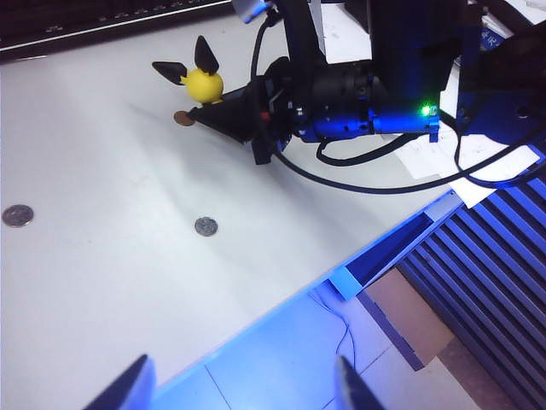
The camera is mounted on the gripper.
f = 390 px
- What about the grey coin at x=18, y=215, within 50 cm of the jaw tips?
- yes
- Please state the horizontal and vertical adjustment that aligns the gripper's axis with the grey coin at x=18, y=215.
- left 17.7 cm, down 6.0 cm
